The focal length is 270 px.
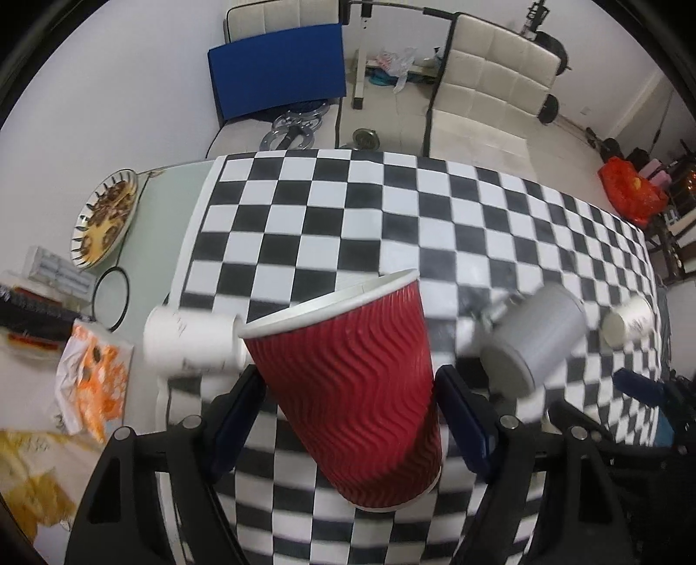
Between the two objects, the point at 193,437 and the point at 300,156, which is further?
the point at 300,156

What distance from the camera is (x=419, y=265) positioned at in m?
0.287

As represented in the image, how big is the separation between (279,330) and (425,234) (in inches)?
10.13

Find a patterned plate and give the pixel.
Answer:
(105,217)

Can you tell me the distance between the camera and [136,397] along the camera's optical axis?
0.240 meters

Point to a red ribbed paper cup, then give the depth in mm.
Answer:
[356,391], 82 mm

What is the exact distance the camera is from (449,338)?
0.874 ft

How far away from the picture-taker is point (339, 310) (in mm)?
75

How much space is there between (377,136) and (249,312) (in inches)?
48.40

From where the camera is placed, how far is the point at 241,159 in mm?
325

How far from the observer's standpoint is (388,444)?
0.091 m

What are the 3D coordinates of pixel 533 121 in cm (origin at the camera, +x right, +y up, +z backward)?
(69.8, 65.5, -67.6)

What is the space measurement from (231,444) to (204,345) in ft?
0.522

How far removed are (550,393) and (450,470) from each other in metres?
0.159

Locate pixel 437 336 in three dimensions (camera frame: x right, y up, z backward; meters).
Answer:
(0.092, -0.044, -0.267)

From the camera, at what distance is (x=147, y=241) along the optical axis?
297 millimetres

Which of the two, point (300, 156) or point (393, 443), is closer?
point (393, 443)

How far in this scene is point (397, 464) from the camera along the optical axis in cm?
9.4

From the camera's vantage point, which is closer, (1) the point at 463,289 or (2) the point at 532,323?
(2) the point at 532,323
